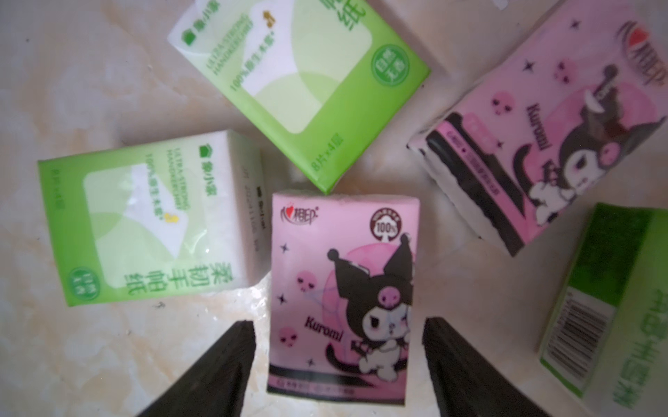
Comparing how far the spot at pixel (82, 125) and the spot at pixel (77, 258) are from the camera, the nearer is the spot at pixel (77, 258).
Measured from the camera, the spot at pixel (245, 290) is 4.4 inches away.
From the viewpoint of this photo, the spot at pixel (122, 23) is 4.1 inches away.
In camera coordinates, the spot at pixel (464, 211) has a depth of 3.8 inches.
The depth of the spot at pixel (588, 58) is 2.8 inches.
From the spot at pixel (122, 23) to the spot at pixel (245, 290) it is 4.9 inches.
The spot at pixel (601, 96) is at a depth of 2.9 inches.
